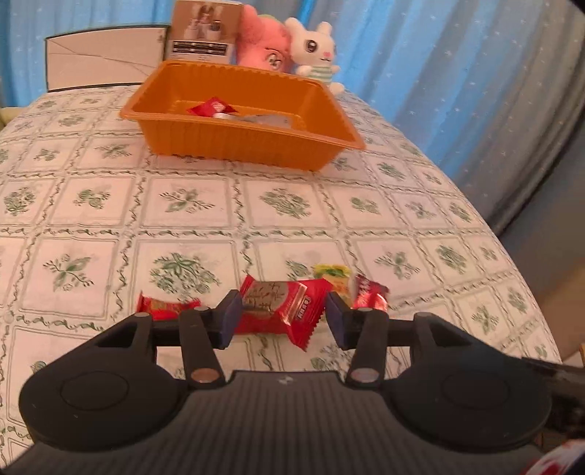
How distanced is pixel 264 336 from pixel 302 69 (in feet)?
1.70

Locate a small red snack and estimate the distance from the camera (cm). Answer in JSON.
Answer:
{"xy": [164, 305], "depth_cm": 15.6}

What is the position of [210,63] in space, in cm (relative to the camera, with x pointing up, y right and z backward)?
(26.8, -12.0, -36.4)

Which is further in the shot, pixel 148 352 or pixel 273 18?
pixel 273 18

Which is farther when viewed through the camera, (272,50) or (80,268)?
(272,50)

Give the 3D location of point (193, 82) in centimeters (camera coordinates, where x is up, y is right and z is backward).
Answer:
(23.8, -14.7, -37.4)

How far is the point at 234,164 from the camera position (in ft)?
1.02

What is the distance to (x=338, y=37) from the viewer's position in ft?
2.03

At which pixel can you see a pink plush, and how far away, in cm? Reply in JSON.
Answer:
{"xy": [263, 40], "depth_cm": 46.7}

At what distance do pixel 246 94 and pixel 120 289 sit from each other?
1.180 feet

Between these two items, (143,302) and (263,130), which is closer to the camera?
(143,302)

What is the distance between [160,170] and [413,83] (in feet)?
2.86

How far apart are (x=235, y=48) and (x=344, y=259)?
49.3 centimetres

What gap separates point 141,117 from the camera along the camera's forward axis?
22.3 centimetres

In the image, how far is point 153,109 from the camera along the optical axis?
29.5 centimetres

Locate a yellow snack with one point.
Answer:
(334,278)

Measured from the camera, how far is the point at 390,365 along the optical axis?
7.24 inches

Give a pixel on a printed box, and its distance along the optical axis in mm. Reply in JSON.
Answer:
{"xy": [203, 29], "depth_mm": 404}

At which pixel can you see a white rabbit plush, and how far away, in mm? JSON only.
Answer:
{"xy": [316, 49], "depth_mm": 469}

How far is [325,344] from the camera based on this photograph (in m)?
0.19

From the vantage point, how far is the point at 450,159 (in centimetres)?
98.5

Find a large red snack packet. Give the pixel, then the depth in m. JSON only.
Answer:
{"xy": [281, 310], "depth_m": 0.139}

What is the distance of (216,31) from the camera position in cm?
41.4
